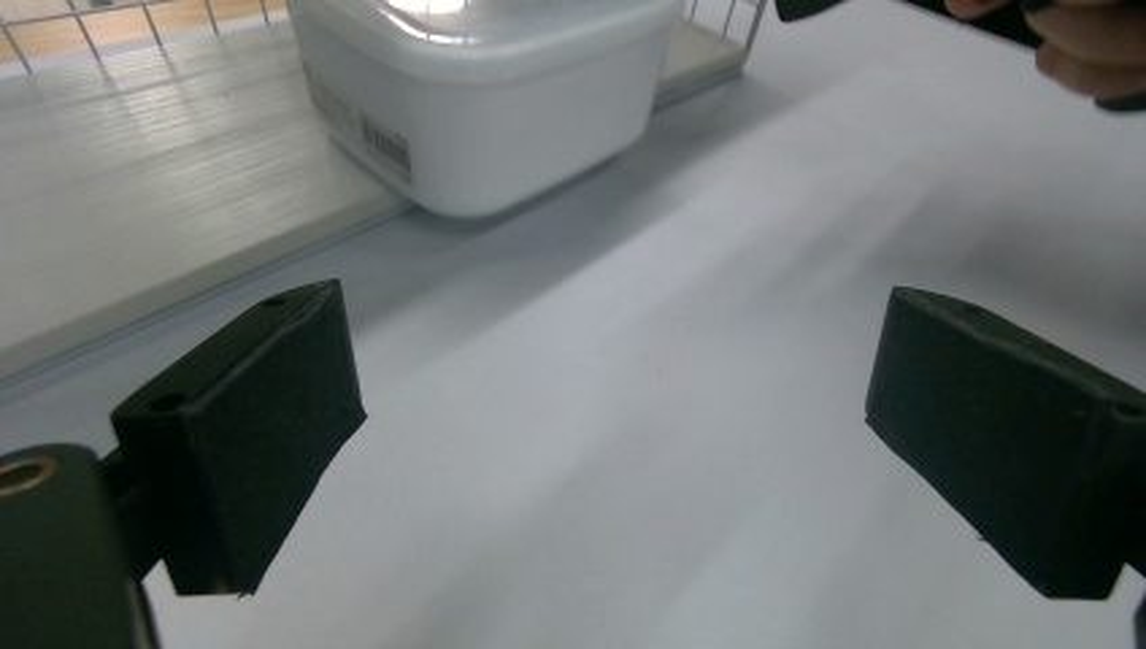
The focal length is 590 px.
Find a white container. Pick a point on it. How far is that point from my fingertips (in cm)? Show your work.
Where the fingertips would meet: at (625, 335), depth ≈ 11.2 cm
White container: at (479, 95), depth ≈ 17.3 cm
Ahead = object depth − fingertip depth = 17.3 − 11.2 = 6.1 cm
Right of the fingertips ≈ -3.7 cm
Down from the fingertips ≈ -6.9 cm
Total distance = √(ahead² + right² + down²) = √(6.1² + (-3.7)² + (-6.9)²) = 9.9 cm
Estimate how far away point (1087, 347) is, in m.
0.227
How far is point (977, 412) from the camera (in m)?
0.078
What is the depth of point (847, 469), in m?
0.178
